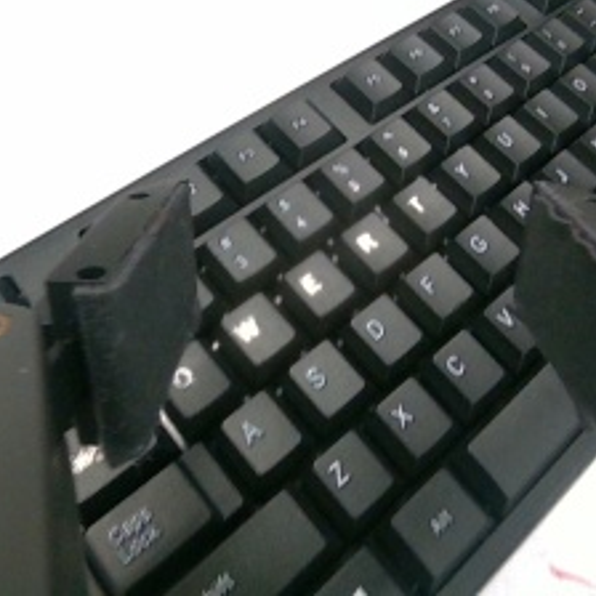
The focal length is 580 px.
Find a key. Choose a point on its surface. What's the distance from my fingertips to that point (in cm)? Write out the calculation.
Where the fingertips would meet: at (345, 251), depth ≈ 10.8 cm
Key: at (437, 525), depth ≈ 12.1 cm
Forward = object depth - fingertip depth = 12.1 - 10.8 = 1.3 cm
Right of the fingertips ≈ 2.0 cm
Down from the fingertips ≈ 5.7 cm
Distance = √(forward² + right² + down²) = √(1.3² + 2.0² + 5.7²) = 6.2 cm
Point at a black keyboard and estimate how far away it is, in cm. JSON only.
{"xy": [376, 443], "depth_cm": 12.9}
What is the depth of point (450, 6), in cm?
19.4
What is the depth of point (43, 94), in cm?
18.4
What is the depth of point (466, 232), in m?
0.152
